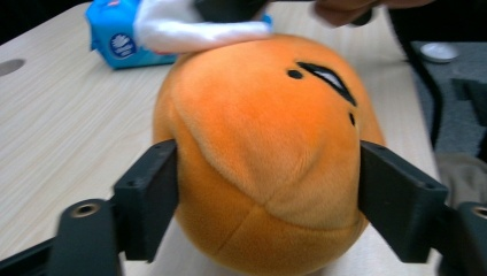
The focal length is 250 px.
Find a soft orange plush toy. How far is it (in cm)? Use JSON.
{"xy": [264, 112], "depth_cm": 7.6}
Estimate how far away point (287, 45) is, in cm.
10.8
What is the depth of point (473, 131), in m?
0.990
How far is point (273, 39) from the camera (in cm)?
11.1
